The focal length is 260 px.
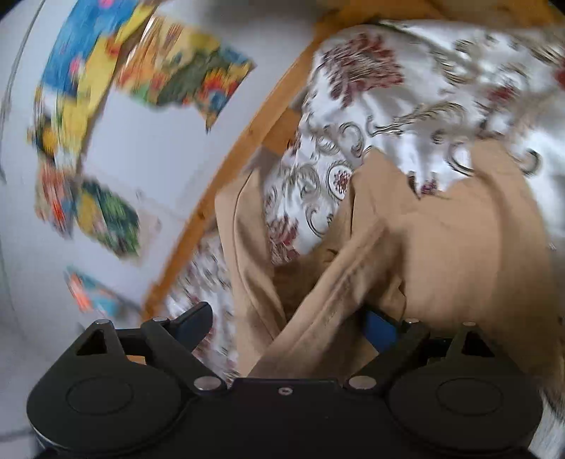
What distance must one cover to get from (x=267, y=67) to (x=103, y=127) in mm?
553

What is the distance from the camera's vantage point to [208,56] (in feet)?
1.838

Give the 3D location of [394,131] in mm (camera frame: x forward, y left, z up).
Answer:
(289, -135, 140)

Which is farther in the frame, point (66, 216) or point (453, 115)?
point (66, 216)

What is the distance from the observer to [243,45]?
54.9 cm

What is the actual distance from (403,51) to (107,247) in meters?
1.111

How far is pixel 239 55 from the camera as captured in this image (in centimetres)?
56.7

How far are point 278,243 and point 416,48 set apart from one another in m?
0.422

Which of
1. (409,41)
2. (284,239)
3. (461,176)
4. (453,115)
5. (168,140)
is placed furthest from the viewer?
(168,140)

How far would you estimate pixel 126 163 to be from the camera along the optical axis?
0.712 meters

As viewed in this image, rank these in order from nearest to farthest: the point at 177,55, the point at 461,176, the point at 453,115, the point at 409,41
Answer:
the point at 461,176 → the point at 453,115 → the point at 409,41 → the point at 177,55

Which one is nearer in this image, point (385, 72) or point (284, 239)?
point (385, 72)

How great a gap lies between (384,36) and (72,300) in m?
1.585

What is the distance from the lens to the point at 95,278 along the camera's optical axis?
96.0 centimetres

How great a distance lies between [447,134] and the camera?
0.212 metres

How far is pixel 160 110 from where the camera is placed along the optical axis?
2.083 feet

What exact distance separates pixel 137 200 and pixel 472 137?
90.7cm

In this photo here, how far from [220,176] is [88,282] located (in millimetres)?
858

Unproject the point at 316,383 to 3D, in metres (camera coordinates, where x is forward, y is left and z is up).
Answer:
(0.058, -0.007, -0.034)

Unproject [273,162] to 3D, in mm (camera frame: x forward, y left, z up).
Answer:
(694, 36, 218)

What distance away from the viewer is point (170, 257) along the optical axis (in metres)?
0.826

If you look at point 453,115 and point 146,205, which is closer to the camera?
point 453,115

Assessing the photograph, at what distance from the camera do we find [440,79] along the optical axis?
0.244 metres
